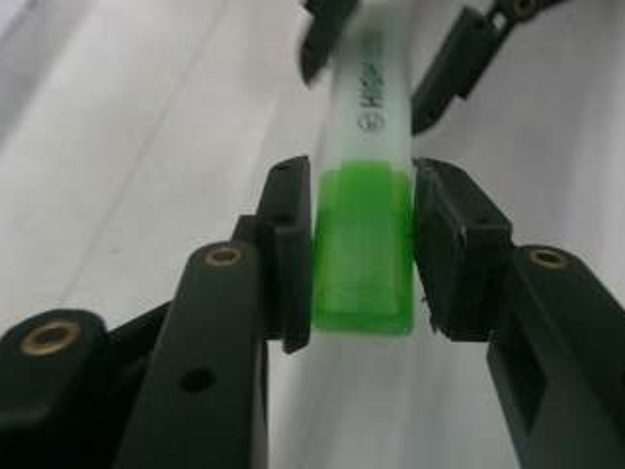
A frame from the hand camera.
The camera depth at the green cap seen at [364, 247] is 4 inches.
The nearer to the camera, of pixel [352, 104] and pixel [4, 65], is pixel [352, 104].
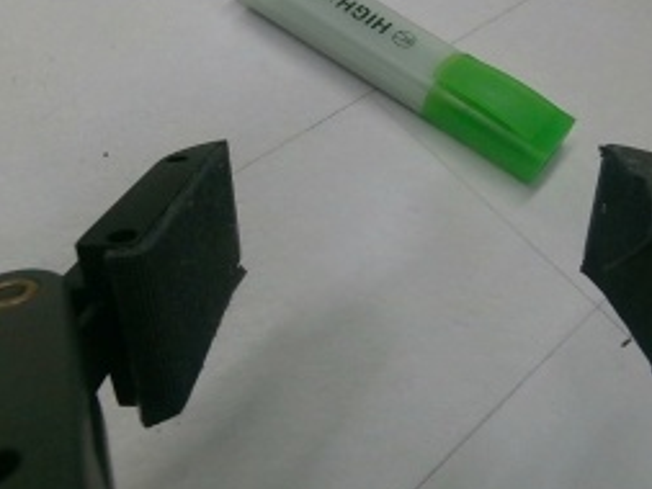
The camera depth at the highlighter seen at [405, 55] is 6 inches.
The nearer to the camera, of pixel [76, 410] and pixel [11, 173], is pixel [76, 410].
